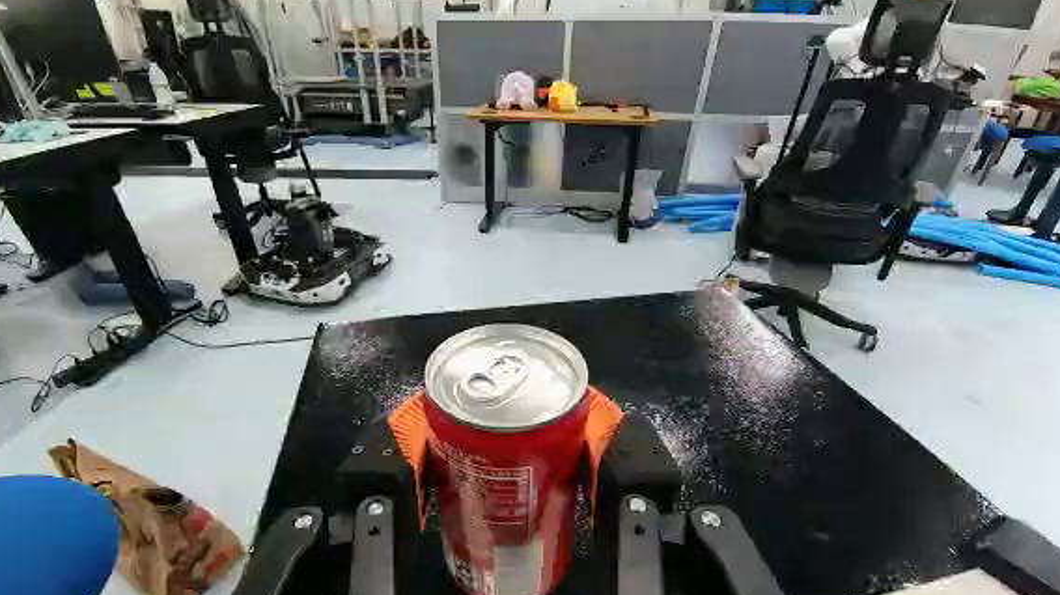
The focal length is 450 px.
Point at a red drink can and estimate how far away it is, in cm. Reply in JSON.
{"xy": [510, 476], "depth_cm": 13.9}
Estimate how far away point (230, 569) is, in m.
1.012
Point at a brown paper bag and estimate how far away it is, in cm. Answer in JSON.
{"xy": [152, 539], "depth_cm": 90.0}
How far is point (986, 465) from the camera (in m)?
1.313
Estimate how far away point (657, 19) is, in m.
2.548
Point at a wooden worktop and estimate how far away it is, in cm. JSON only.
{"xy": [627, 116], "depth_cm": 239.1}
